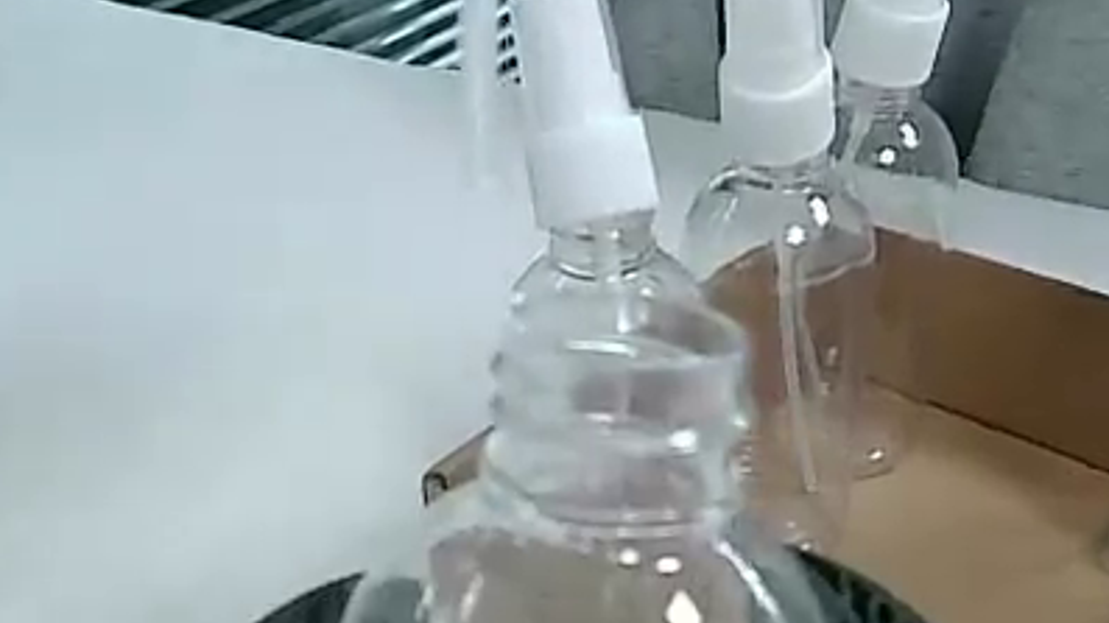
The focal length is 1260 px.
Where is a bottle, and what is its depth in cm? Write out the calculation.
Position in the image: (777, 241)
Edges: (685, 236), (872, 236)
Apparent size = 872 - 685 = 187 px
Actual size ≈ 4.0 cm
Depth = focal length × actual size / apparent size = 1260 × 4.0 / 187 = 27.0 cm
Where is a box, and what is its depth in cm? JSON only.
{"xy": [1026, 378], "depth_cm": 34.3}
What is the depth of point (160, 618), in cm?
29.9
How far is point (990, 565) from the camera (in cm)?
30.9
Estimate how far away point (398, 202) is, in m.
0.47
